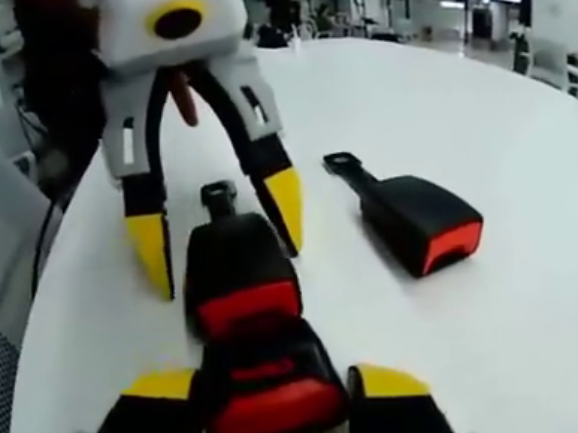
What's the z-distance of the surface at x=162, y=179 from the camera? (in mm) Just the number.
163
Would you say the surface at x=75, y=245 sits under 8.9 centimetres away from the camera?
No.
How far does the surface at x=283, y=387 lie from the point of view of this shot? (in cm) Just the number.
9.5
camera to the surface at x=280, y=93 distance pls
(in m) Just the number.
0.525
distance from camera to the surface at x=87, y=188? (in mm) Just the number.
304
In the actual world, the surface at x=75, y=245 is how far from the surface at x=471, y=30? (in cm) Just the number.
647.5
